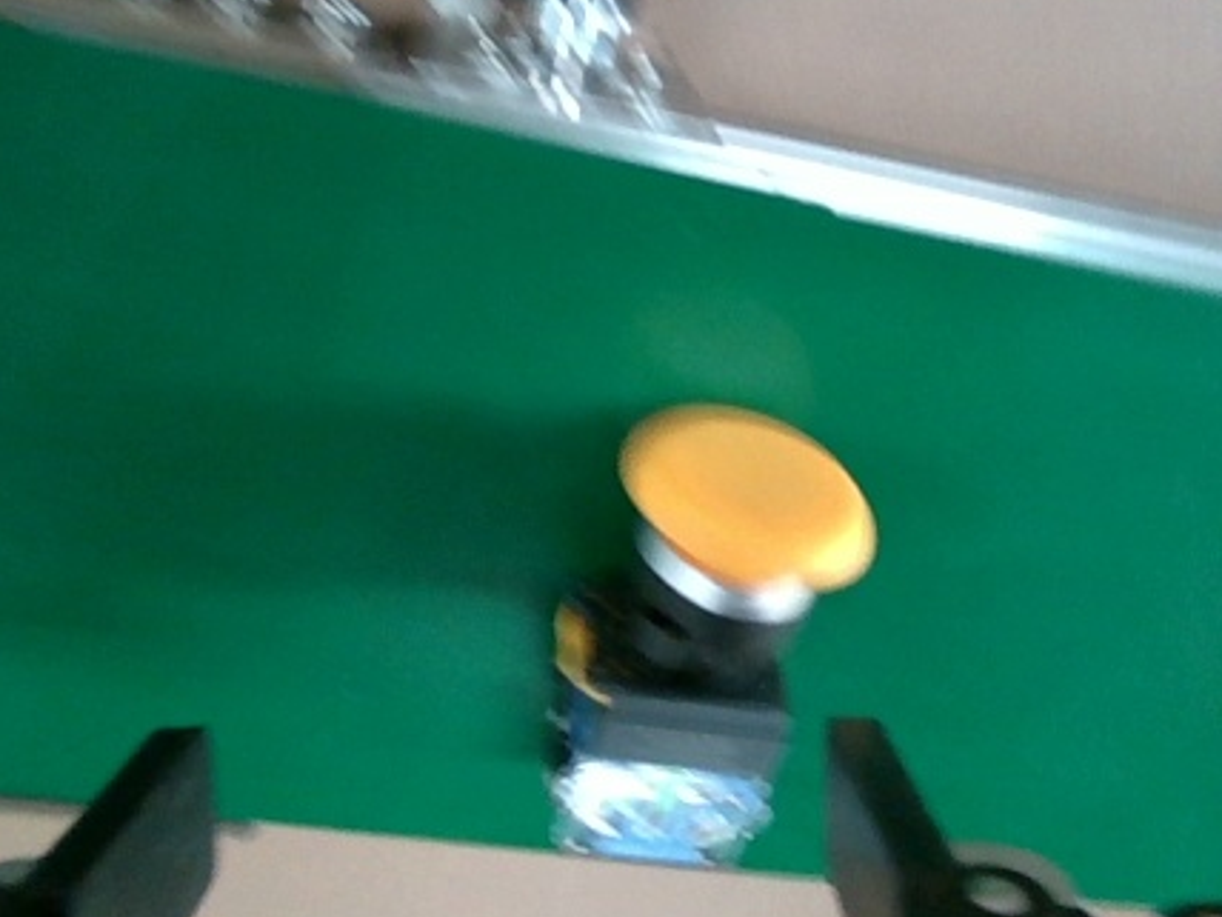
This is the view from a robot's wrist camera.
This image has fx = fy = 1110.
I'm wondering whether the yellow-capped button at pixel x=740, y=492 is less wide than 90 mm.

Yep.

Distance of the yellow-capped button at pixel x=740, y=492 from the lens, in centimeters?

The yellow-capped button at pixel x=740, y=492 sits about 18.3 cm away.

